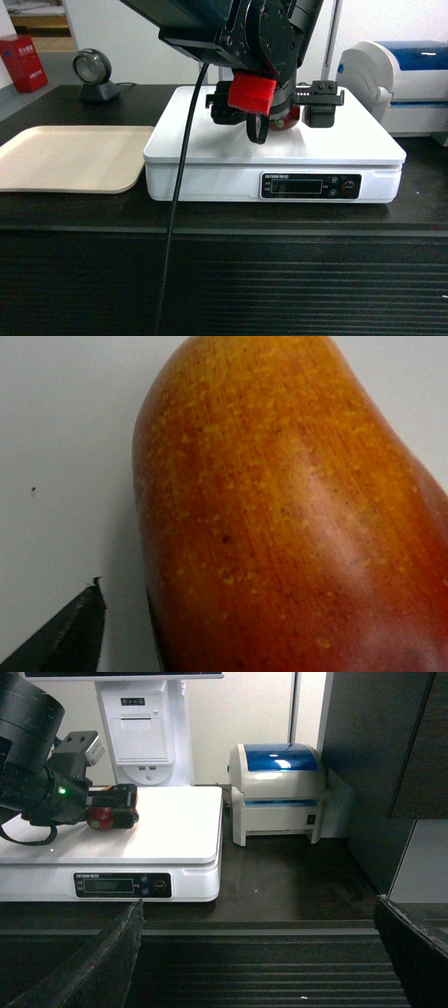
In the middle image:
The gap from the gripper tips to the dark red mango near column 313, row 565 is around 1.6 in.
